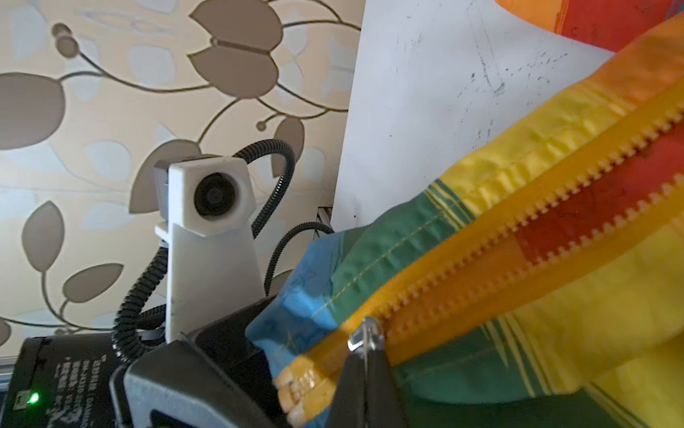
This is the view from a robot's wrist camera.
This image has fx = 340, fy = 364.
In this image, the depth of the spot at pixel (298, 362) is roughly 11.5 cm.
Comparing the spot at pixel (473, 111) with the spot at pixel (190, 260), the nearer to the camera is the spot at pixel (190, 260).
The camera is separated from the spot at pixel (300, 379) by 11.1 cm.
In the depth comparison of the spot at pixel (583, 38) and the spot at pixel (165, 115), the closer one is the spot at pixel (583, 38).
